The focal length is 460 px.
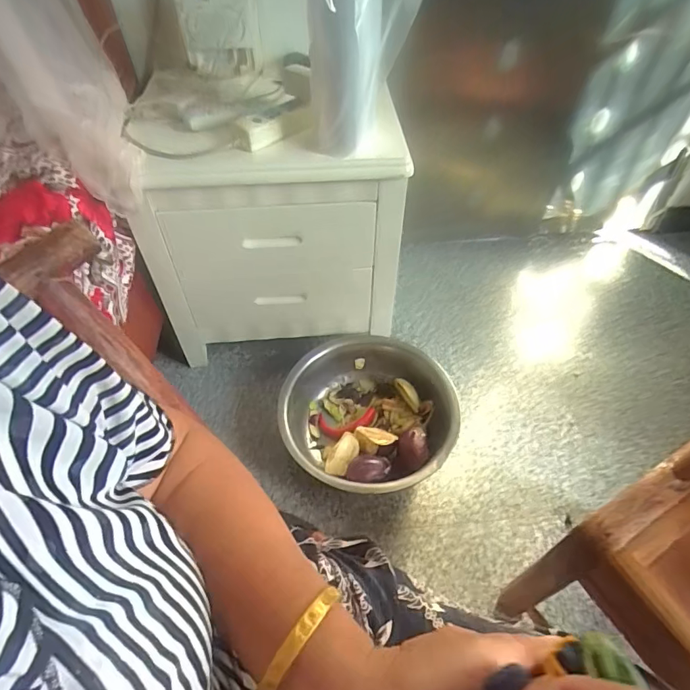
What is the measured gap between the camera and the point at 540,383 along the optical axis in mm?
1057

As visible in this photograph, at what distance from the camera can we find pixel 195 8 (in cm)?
74.8

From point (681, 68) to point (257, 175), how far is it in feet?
3.71

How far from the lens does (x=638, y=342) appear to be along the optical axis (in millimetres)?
1154

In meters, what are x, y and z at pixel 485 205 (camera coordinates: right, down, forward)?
(0.417, -0.413, 1.365)

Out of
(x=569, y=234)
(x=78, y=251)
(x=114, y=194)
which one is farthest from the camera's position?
(x=569, y=234)

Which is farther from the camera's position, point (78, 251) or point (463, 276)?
point (463, 276)

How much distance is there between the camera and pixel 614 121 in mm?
1204

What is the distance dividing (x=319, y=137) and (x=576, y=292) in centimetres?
87.0

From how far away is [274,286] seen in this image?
35.64 inches

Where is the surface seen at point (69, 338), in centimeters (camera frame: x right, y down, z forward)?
(-13.1, -0.3, 21.9)

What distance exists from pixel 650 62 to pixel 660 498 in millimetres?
1100

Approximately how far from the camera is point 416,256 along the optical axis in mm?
1332

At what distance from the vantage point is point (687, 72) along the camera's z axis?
1.13 metres

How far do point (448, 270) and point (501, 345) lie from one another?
0.926 ft

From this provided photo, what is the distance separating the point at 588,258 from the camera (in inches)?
55.62

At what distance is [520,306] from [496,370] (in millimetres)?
236

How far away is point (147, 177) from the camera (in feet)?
2.17

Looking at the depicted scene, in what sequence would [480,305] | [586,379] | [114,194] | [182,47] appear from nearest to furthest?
[114,194] < [182,47] < [586,379] < [480,305]

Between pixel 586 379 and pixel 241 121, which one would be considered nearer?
pixel 241 121

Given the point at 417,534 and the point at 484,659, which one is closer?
the point at 484,659

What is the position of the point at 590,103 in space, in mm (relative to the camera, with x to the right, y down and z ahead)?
(628, -618, 1179)

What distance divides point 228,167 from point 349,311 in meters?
0.39
